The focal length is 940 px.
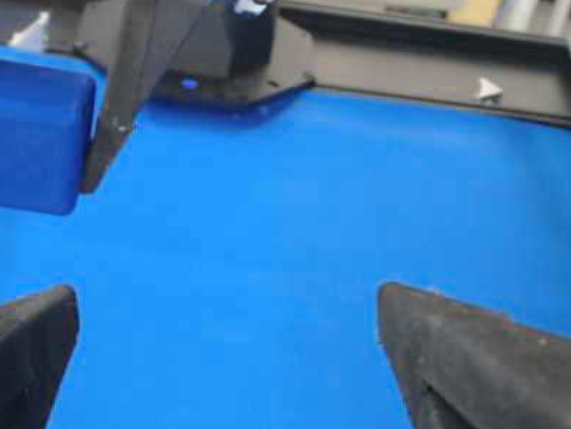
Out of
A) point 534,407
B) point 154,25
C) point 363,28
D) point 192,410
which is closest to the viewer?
point 534,407

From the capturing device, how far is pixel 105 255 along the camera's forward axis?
23.01 inches

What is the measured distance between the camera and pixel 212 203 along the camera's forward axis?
649mm

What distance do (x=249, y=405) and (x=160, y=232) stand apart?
15.4 centimetres

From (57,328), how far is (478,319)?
63 millimetres

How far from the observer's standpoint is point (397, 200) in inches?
27.16

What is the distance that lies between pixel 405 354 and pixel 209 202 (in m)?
0.513

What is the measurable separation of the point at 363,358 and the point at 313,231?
11.9 centimetres

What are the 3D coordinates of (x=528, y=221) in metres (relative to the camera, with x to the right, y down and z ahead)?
(0.177, 0.005, 0.699)

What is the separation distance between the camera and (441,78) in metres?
0.859

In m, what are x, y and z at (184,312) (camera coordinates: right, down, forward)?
(-0.060, 0.058, 0.558)

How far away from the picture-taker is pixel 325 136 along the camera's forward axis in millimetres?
741

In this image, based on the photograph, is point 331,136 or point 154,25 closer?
point 154,25

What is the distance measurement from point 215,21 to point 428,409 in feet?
2.088

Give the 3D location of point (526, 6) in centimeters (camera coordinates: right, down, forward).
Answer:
(69.0, -59.5, 276.6)

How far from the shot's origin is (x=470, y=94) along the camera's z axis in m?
0.842

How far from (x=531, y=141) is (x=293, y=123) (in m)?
0.202

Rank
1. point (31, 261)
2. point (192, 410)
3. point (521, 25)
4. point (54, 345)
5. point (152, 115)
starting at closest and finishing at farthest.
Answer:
point (54, 345) → point (192, 410) → point (31, 261) → point (152, 115) → point (521, 25)

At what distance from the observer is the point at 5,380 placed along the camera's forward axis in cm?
11.9

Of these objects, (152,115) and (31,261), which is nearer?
(31,261)

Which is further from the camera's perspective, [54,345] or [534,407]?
[54,345]

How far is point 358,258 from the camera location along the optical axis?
630 mm

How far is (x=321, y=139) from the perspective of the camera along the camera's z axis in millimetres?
738
